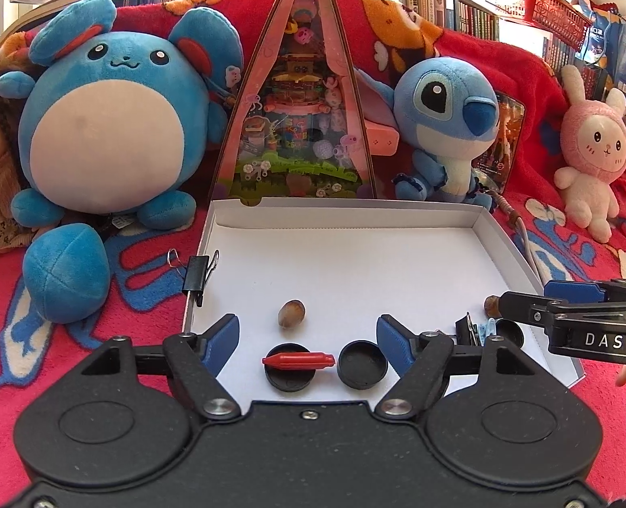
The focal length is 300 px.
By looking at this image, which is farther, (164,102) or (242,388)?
(164,102)

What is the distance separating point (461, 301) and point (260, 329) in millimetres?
181

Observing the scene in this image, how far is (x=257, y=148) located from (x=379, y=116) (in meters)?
0.143

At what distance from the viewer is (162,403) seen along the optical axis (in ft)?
0.185

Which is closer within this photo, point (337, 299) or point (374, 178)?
point (337, 299)

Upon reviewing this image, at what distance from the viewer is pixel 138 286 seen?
22.7 cm

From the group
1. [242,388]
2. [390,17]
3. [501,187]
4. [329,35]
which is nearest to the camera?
[242,388]

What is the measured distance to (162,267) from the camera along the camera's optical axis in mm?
247

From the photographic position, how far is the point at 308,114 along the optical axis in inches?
10.77

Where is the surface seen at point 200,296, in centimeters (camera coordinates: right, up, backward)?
(-8.0, -3.0, -20.3)

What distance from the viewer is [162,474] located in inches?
1.48

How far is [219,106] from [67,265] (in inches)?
7.96

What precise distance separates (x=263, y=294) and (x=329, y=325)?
0.058 meters

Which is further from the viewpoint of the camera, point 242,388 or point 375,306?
point 375,306

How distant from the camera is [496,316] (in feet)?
0.762

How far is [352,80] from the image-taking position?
23.2 centimetres

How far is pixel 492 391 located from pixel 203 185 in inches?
12.45

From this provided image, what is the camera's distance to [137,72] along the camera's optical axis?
0.185m

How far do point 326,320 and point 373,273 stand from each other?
2.68 inches

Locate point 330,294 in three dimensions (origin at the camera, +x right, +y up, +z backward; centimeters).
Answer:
(1.4, -3.3, -24.6)

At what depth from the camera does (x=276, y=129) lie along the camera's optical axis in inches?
11.08

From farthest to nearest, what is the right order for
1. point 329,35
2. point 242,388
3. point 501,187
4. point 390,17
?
point 501,187 → point 390,17 → point 329,35 → point 242,388

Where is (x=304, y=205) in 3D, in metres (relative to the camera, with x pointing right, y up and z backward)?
(-0.008, 0.047, -0.288)
